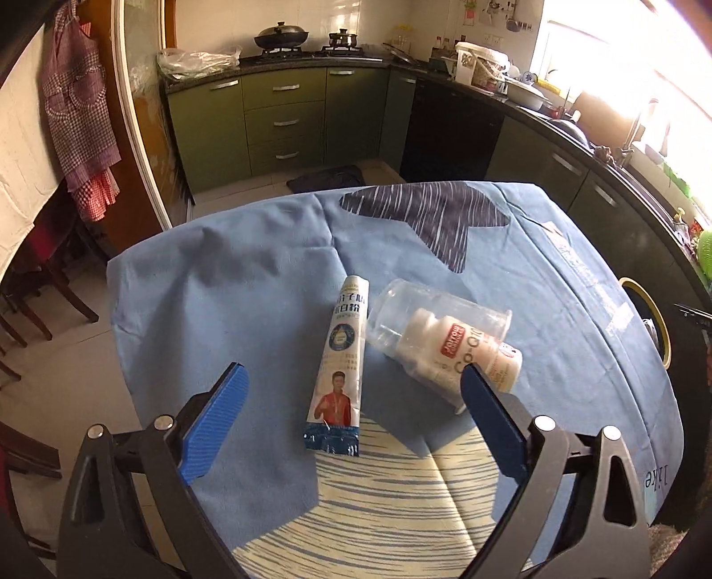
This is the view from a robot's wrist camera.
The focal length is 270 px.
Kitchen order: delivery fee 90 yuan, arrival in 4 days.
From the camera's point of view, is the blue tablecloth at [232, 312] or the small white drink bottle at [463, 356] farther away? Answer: The blue tablecloth.
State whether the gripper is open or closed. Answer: It is open.
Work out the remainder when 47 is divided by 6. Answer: The remainder is 5.
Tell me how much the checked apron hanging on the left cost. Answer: Can't tell from the photo.
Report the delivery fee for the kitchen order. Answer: The delivery fee is 90 yuan.
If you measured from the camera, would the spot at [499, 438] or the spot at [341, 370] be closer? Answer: The spot at [499, 438].
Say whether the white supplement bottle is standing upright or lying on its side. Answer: Lying on its side.
